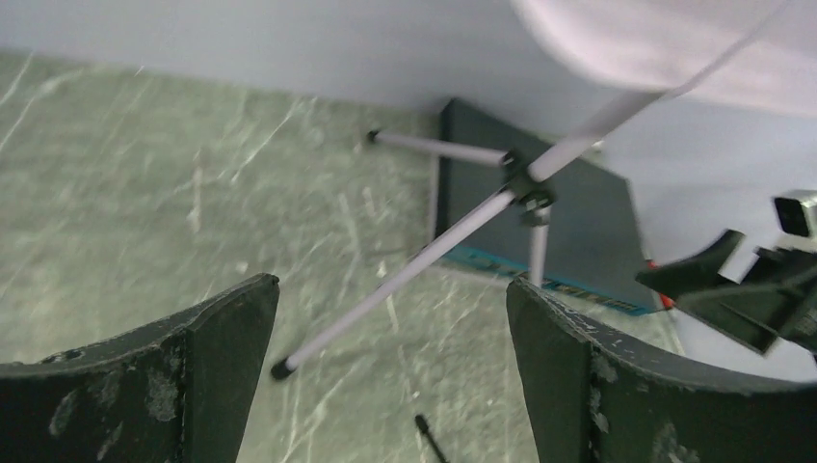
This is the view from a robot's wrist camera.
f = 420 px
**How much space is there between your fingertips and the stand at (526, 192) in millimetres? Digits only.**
247

